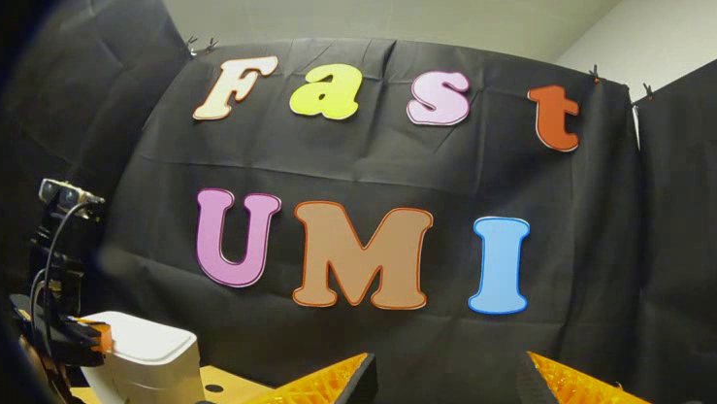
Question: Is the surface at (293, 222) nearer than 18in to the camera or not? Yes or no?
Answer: No

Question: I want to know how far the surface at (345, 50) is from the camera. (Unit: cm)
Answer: Roughly 111.0cm from the viewpoint.

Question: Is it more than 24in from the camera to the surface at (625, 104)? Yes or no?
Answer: Yes

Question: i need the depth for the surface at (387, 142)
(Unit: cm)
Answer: Somewhere near 90.2cm.

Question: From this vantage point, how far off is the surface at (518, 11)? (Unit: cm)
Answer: It's about 183.7cm away.

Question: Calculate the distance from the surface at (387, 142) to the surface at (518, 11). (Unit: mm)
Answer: Around 2054mm, point to point.

